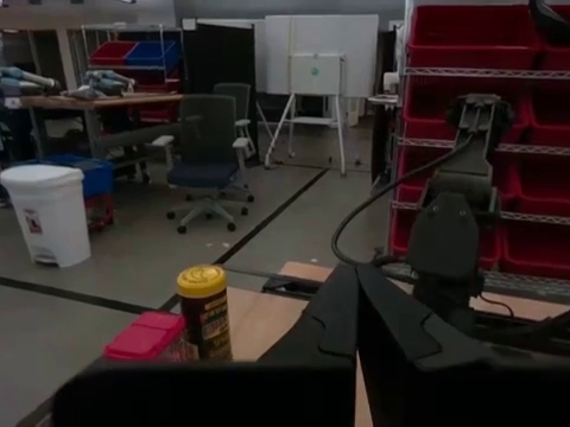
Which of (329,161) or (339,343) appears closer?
(339,343)

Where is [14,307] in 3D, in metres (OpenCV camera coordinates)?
(-1.431, 0.505, 2.185)

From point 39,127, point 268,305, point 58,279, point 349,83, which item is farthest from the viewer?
point 349,83

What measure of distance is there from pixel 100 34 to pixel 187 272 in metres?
5.893

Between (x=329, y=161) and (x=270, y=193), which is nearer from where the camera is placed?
(x=270, y=193)

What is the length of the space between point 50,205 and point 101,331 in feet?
3.068

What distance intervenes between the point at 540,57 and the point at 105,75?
366.1 centimetres

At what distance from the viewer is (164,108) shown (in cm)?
379.4

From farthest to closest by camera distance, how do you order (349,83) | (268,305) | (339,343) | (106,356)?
(349,83) → (268,305) → (106,356) → (339,343)

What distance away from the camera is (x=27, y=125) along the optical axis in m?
3.352

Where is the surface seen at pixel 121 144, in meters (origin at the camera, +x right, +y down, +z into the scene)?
(-1.355, -0.582, 3.370)

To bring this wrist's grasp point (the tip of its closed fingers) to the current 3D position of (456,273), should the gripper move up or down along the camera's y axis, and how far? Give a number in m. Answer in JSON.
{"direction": "down", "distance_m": 0.032}

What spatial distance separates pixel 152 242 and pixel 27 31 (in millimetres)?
4148

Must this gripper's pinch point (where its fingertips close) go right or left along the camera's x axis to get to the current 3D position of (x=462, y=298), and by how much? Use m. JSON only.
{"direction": "right", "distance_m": 0.156}

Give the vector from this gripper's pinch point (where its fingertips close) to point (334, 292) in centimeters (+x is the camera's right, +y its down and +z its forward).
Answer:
(-1.0, -0.2, -2.2)

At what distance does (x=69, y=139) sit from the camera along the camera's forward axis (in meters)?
3.478

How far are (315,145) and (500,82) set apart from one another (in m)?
3.523

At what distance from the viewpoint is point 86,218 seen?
2.681 meters

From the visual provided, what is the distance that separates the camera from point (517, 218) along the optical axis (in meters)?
1.739

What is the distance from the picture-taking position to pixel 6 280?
8.057 ft

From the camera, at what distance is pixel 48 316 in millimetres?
2102

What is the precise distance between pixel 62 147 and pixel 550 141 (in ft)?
11.812

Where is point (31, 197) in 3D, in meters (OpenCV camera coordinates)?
(-1.489, -0.094, 2.420)

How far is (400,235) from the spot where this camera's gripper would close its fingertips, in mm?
1898

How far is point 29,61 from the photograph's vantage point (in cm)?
532.2

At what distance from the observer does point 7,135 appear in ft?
10.787
